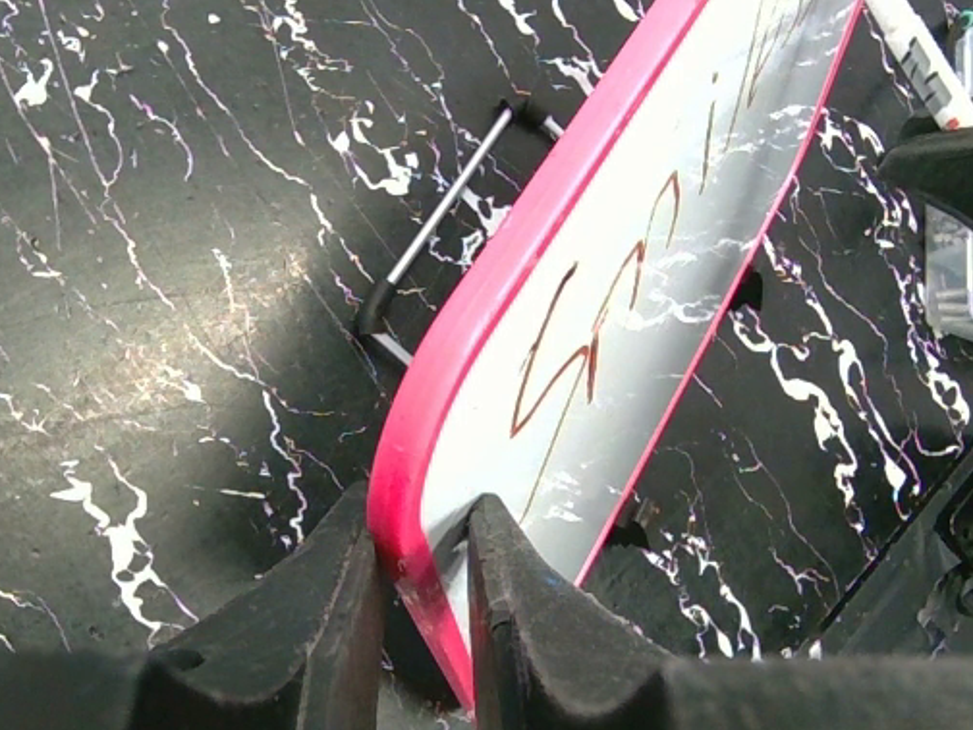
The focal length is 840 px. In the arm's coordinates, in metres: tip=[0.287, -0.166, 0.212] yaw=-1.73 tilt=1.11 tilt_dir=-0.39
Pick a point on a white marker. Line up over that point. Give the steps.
White marker: at (910, 41)
Spot straight below the gripper: (218, 529)
Error right in the picture: about 0.156 m
Error up in the picture: about 0.139 m
Picture right, in the arm's axes = (cos(yaw), sin(yaw)) = (cos(-1.73), sin(-1.73)) = (-0.159, -0.987)
Picture up, in the arm's axes = (-sin(yaw), cos(yaw)) = (0.987, -0.159)
Move = error right * picture right + error up * picture up = 0.156 * (-0.159, -0.987) + 0.139 * (0.987, -0.159) = (0.112, -0.176) m
Goal = tip + move = (0.287, -0.166) + (0.112, -0.176) = (0.399, -0.342) m
Distance to move = sqrt(0.112^2 + (-0.176)^2) = 0.209 m
Lined up before the move (within 0.02 m)? 0.209 >= 0.02, so no
